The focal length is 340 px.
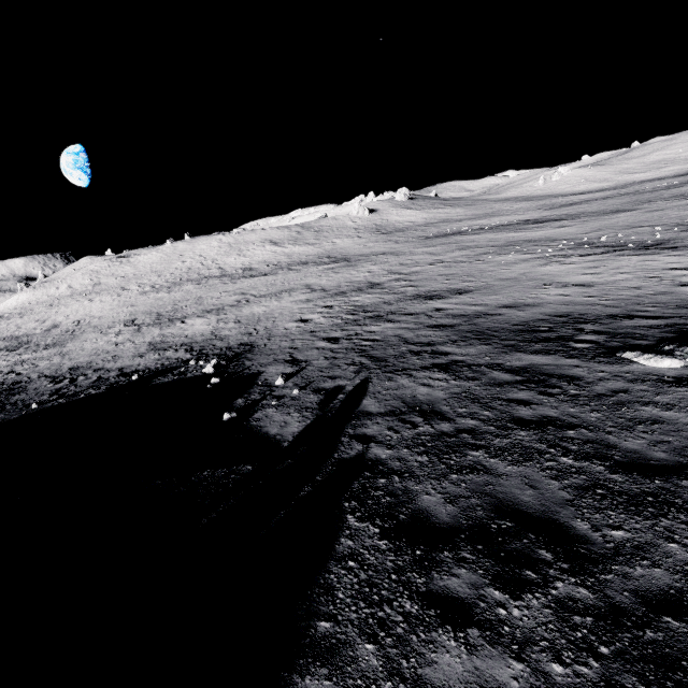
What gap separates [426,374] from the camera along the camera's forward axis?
11.0 m

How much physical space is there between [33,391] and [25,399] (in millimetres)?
1534

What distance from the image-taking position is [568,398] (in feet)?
28.0

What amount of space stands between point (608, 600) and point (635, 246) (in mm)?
27870

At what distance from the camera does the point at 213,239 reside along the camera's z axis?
67.6 m

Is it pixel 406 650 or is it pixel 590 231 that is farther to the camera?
pixel 590 231

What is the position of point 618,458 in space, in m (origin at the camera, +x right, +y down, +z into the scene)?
(4.97, 2.07, 6.22)

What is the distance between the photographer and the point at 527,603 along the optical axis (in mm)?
4035

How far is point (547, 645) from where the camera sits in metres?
3.61

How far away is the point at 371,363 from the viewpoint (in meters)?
12.7

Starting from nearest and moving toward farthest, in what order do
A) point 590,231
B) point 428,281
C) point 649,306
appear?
1. point 649,306
2. point 428,281
3. point 590,231

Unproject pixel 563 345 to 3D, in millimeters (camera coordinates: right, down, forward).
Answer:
(7364, 54, 11523)

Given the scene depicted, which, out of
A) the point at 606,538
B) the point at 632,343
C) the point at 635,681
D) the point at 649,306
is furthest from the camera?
the point at 649,306

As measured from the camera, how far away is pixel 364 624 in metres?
4.05

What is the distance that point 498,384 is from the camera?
974 centimetres

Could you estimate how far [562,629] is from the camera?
3.73 meters

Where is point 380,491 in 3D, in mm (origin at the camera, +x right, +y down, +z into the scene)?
(651, 2672, 6219)

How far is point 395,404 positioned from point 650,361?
7.00 metres

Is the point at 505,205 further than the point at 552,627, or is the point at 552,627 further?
the point at 505,205

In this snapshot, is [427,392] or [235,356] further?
[235,356]

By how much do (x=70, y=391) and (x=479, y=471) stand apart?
18065mm

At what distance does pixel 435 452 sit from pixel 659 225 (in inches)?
1392

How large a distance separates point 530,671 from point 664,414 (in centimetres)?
649
